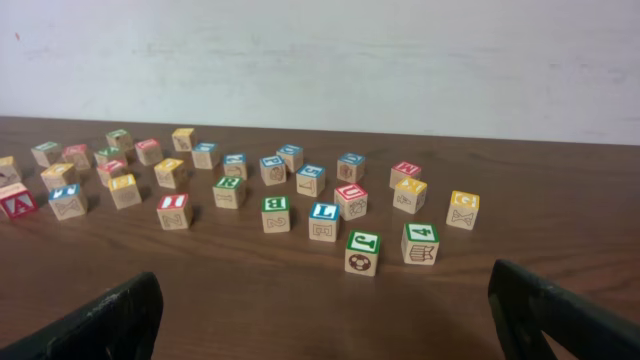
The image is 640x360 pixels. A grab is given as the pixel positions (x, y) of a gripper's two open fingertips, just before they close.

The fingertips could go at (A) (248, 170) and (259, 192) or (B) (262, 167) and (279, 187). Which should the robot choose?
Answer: B

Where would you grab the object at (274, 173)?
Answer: [[256, 183], [292, 174]]

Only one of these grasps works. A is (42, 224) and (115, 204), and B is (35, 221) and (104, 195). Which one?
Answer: B

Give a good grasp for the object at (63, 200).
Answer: [[47, 214], [97, 201]]

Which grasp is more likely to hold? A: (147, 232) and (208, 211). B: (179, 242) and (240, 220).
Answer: A

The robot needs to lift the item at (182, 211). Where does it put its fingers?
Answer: [[155, 220], [200, 215]]

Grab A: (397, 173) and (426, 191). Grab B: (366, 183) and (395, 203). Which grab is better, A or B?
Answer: A

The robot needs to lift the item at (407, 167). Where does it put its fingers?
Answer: [[384, 189], [438, 201]]

